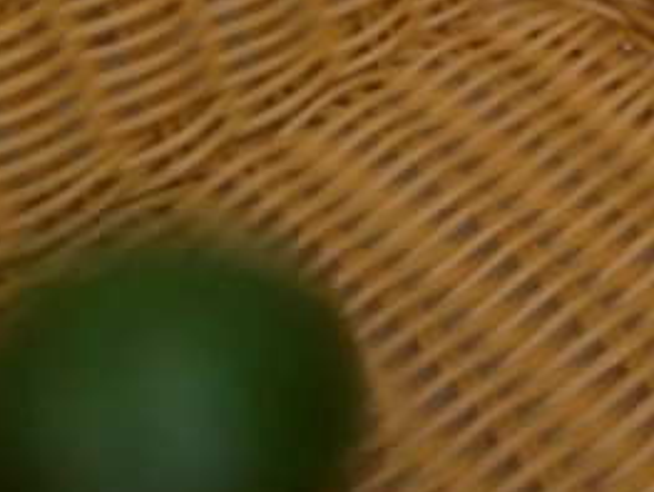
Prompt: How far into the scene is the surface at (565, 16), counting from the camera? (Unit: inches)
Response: roughly 11.1 in

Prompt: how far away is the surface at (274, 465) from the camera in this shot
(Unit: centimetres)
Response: roughly 20.5 cm

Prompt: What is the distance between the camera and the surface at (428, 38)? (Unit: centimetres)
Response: roughly 27.6 cm

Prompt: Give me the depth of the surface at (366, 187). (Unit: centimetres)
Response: roughly 25.7 cm

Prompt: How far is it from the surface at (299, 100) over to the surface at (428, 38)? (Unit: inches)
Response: roughly 1.2 in

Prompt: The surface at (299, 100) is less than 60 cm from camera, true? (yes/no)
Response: yes

